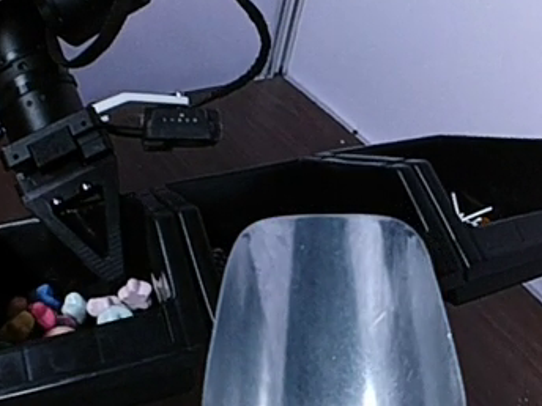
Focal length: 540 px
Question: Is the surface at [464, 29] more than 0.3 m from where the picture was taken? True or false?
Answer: True

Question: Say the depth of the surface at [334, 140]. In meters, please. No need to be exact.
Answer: 0.79 m

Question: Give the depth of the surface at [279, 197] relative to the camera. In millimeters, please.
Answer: 383 mm

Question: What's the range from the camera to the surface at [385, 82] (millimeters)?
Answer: 763 mm

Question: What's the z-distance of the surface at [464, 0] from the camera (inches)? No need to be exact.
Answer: 24 in

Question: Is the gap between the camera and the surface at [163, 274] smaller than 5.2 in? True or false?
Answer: False

